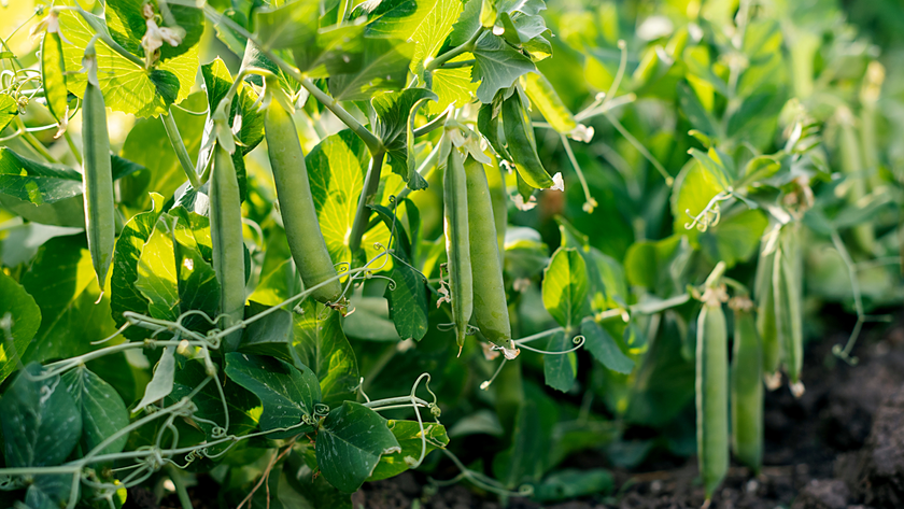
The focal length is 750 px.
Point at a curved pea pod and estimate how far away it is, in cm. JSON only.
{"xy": [97, 179], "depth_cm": 21.6}
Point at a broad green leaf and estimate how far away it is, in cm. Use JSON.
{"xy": [130, 267], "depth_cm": 24.1}
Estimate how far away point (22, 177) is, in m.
0.263
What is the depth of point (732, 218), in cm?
35.4
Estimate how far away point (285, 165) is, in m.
0.220
